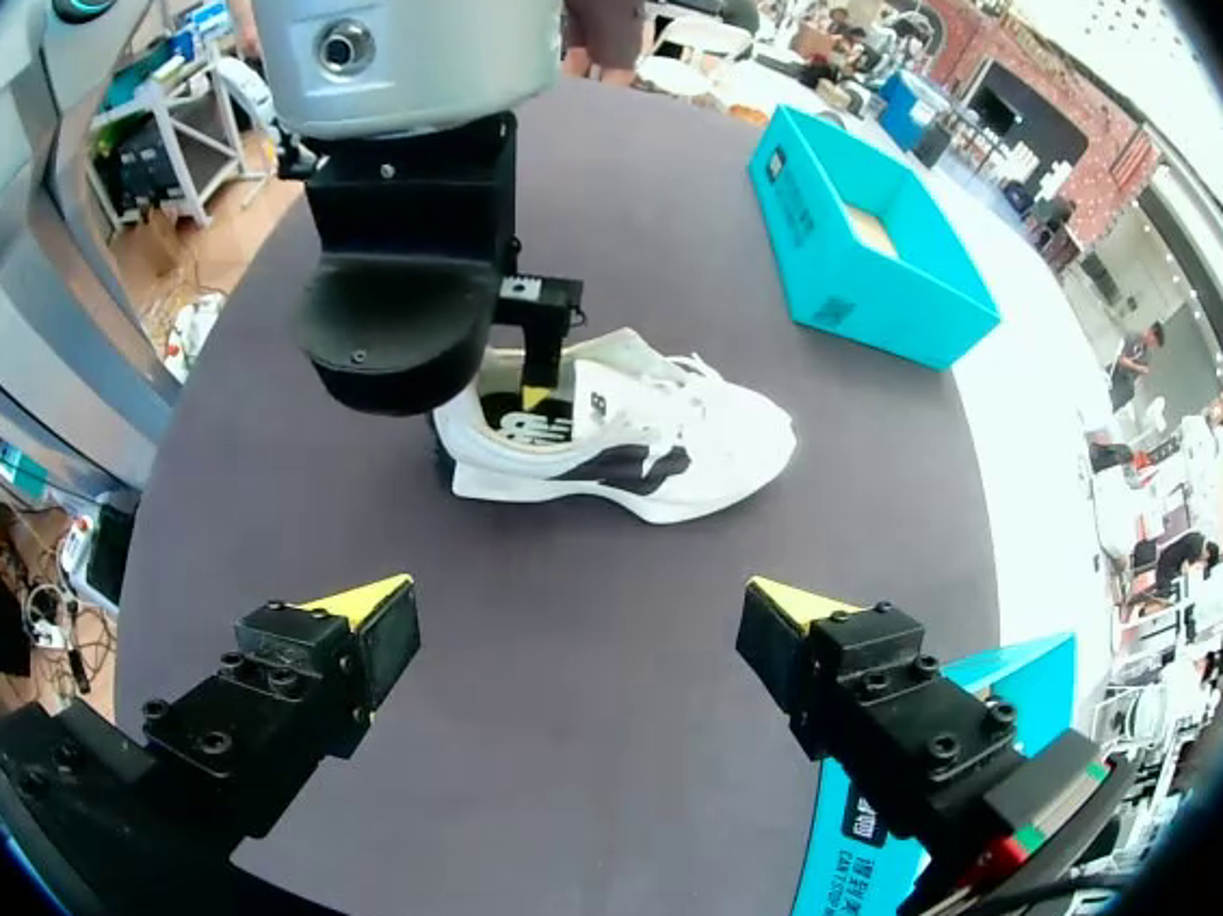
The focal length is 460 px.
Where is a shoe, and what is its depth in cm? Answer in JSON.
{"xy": [643, 429], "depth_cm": 28.9}
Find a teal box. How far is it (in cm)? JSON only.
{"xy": [918, 304], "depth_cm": 42.2}
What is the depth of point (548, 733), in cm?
27.1
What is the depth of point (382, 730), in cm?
24.8
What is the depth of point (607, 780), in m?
0.26
